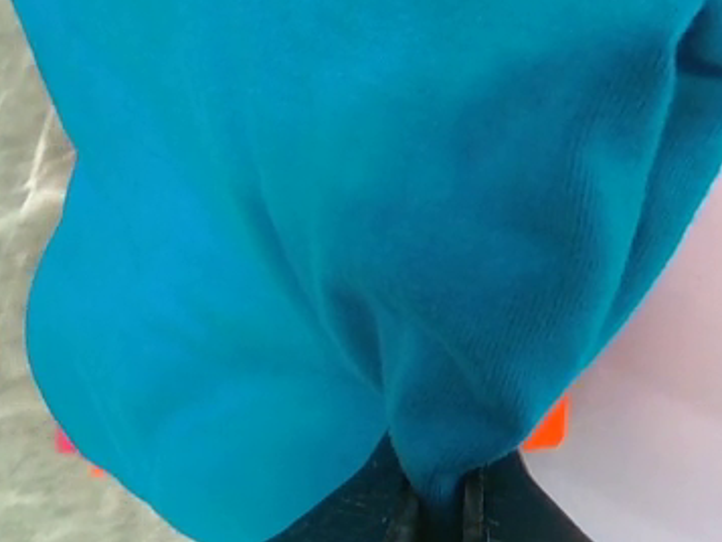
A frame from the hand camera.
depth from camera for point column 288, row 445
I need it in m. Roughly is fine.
About 0.18 m.

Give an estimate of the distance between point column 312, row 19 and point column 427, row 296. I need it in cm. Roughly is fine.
About 6 cm.

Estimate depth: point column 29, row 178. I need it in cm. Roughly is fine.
About 37 cm.

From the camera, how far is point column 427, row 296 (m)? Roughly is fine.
About 0.12 m.

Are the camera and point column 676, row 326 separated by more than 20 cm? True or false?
True.

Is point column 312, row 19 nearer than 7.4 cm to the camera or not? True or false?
False.

